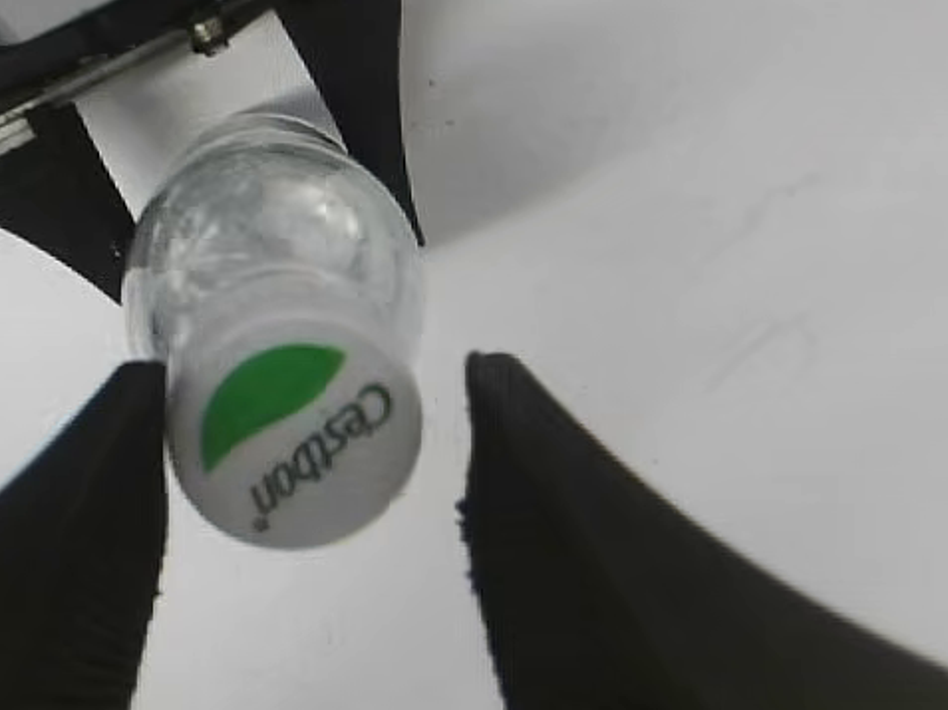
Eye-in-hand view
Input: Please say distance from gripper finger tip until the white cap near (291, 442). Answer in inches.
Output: 0.3 in
